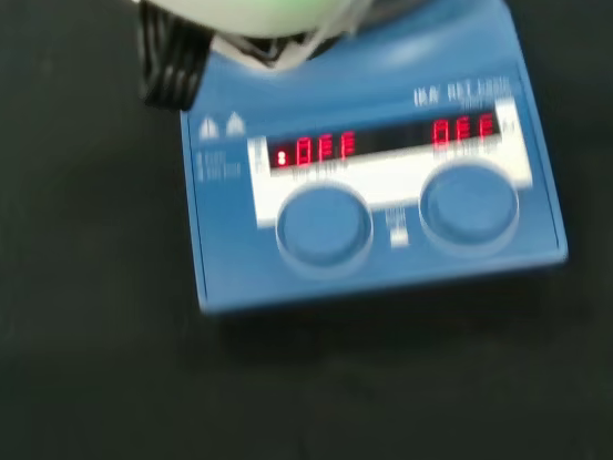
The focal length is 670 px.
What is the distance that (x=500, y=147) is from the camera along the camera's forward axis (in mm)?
307

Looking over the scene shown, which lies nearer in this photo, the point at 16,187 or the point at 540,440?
the point at 540,440

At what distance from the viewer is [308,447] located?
270 millimetres

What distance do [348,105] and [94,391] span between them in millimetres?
174

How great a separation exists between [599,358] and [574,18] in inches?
8.54

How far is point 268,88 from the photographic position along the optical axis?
1.106 feet

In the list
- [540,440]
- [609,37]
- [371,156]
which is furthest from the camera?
[609,37]

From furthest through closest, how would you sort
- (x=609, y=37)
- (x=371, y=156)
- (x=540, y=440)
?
(x=609, y=37)
(x=371, y=156)
(x=540, y=440)

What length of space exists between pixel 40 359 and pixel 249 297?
100 mm

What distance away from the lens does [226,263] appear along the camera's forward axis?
29.4 cm

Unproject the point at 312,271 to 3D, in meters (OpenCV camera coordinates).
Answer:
(0.002, 0.018, 0.287)

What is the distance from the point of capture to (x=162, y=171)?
0.361 meters

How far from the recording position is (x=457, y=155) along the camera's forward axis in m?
0.307

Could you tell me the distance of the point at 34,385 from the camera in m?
0.297

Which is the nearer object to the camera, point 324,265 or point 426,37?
point 324,265

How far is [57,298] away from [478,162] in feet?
0.671

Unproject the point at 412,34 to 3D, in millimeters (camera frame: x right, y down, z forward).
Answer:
(54, -99, 345)

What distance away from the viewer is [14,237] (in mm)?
344

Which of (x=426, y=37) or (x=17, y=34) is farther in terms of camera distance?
(x=17, y=34)

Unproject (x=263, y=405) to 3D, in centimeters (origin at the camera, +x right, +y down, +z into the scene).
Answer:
(-1.8, 7.3, 28.2)

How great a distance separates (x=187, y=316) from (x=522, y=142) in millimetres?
171

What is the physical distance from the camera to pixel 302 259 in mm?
289

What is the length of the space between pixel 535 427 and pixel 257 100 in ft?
0.639
